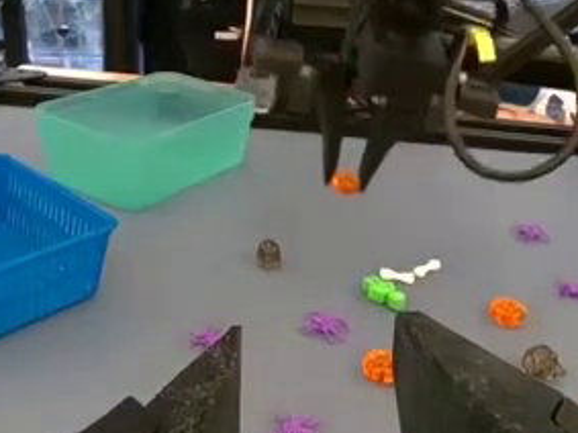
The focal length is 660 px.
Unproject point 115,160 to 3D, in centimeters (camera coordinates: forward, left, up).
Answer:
(53.0, 14.2, 4.5)

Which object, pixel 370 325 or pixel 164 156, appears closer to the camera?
pixel 370 325

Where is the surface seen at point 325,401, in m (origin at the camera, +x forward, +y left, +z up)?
(0.373, -0.020, -0.104)

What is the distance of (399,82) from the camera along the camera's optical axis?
1.408 ft

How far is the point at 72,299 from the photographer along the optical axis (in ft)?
1.374

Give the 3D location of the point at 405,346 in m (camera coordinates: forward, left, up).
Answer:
(0.097, -0.017, -0.019)

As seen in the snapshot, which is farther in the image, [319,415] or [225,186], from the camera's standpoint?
[225,186]

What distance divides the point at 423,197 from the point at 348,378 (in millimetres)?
286

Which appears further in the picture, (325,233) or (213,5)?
(213,5)

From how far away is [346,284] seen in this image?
0.485 metres

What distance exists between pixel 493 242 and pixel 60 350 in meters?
0.363

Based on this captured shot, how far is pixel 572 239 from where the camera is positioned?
0.589 metres

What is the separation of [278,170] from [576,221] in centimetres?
28.1

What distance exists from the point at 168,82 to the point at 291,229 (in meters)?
0.252

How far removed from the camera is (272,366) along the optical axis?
395 mm

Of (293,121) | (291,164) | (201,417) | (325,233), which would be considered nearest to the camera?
(201,417)

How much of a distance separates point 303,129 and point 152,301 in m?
0.382

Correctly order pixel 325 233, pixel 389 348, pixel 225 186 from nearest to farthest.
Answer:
pixel 389 348, pixel 325 233, pixel 225 186

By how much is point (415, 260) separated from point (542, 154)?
327 mm

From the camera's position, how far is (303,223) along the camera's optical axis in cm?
56.4

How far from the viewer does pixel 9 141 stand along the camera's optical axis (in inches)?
25.81

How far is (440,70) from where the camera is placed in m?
0.420

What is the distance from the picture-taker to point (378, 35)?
43.5 cm
